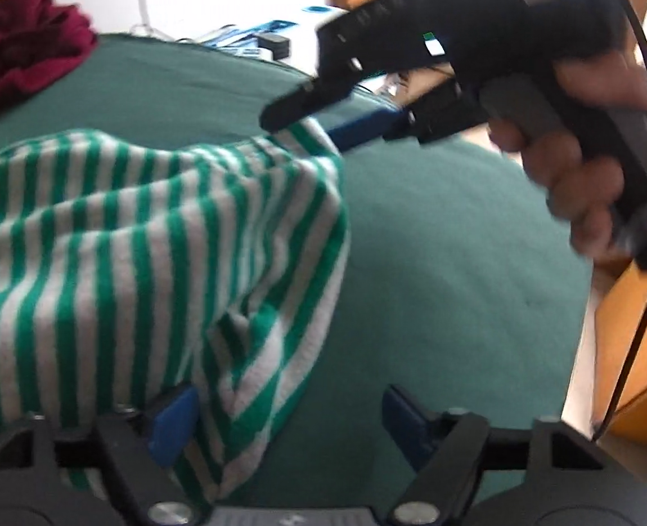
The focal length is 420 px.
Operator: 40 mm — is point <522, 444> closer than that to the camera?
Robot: Nope.
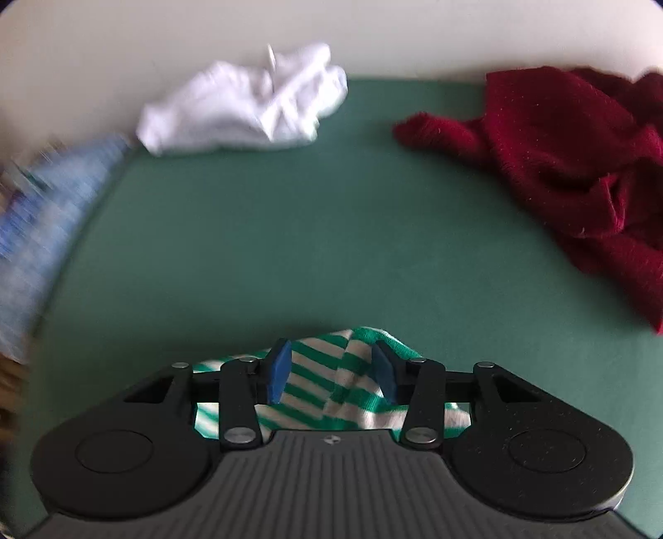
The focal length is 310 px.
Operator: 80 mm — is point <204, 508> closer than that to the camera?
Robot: Yep.
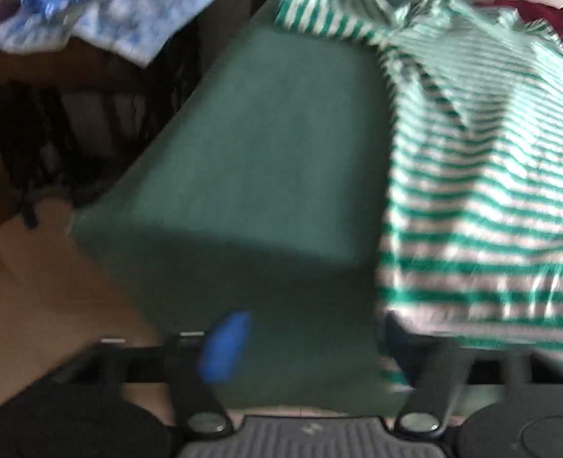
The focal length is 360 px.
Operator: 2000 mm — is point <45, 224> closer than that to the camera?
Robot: Yep.
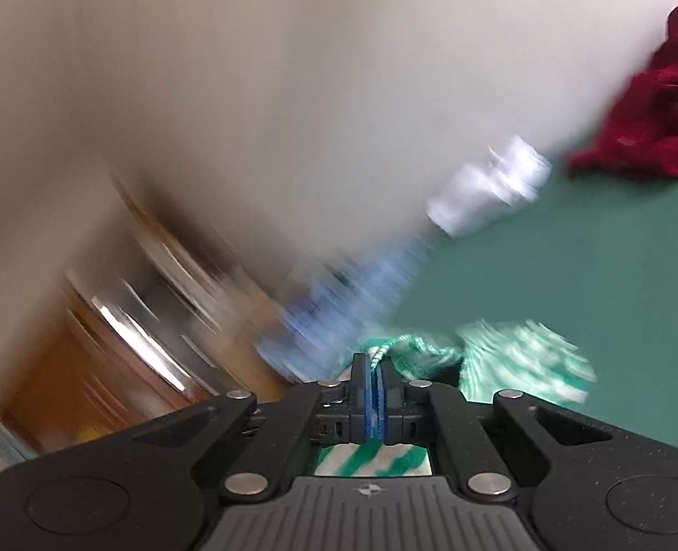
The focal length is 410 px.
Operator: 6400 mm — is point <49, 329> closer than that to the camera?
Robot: Yep.
